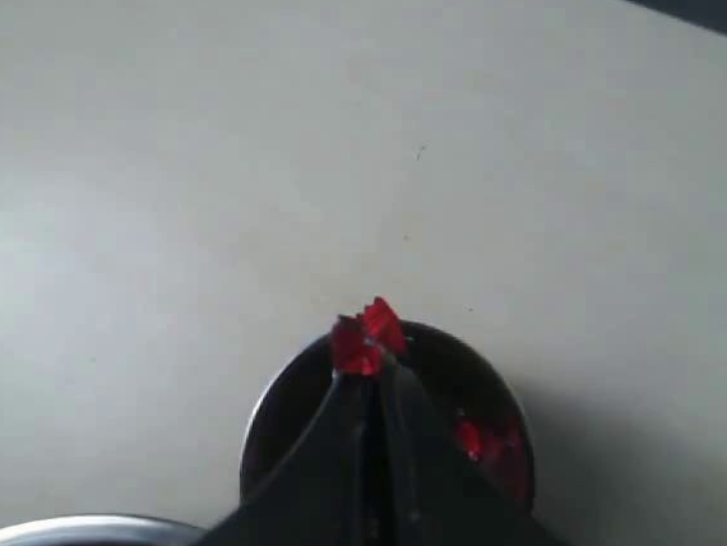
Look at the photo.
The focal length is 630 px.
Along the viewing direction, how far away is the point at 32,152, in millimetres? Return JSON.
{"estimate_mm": 276}
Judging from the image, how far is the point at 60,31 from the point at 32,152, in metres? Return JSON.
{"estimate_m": 0.063}
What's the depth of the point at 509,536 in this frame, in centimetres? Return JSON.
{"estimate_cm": 6.7}
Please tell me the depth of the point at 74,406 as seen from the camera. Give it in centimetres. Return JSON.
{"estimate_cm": 23.9}
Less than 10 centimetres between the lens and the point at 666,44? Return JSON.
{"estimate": false}
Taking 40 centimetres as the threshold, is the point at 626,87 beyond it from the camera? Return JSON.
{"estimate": false}
